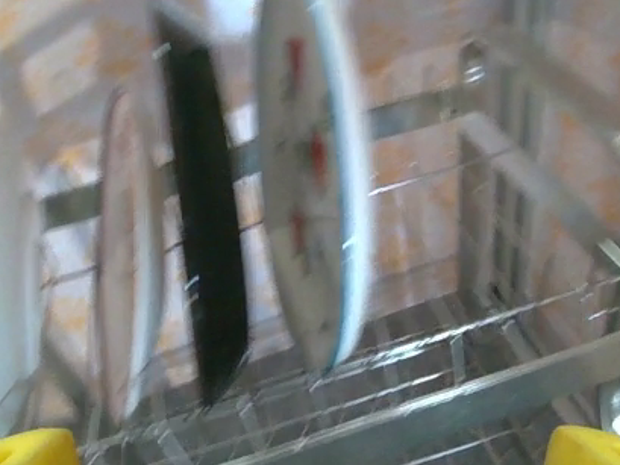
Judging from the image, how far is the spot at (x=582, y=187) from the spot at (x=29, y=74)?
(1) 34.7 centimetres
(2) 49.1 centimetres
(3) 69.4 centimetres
2
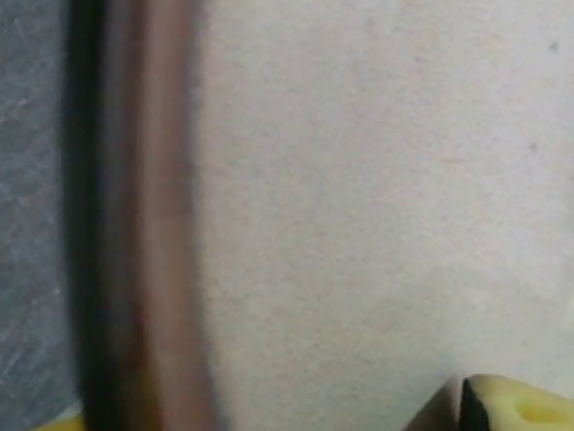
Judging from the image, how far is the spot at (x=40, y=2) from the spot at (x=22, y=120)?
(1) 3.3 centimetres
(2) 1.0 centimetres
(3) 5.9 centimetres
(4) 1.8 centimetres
3
